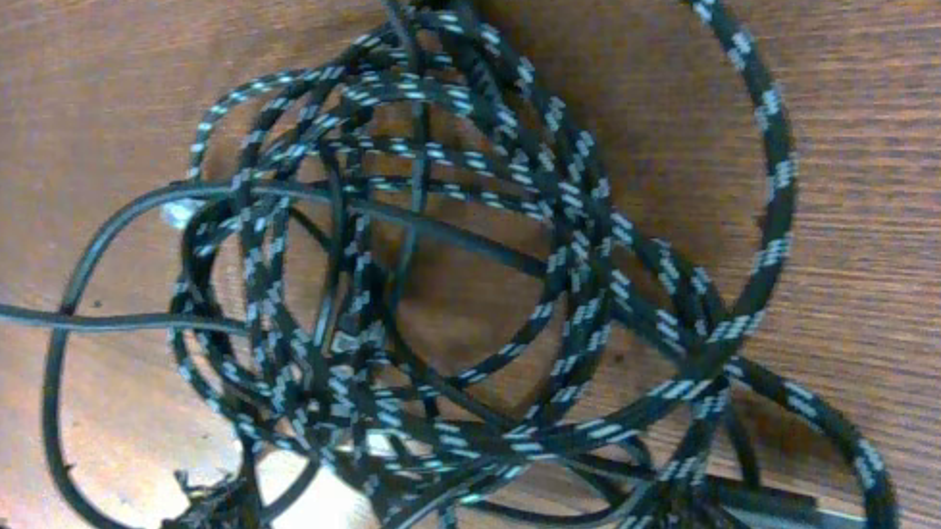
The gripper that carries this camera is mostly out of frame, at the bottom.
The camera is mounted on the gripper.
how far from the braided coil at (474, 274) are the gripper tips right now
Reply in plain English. Close to 8 cm.
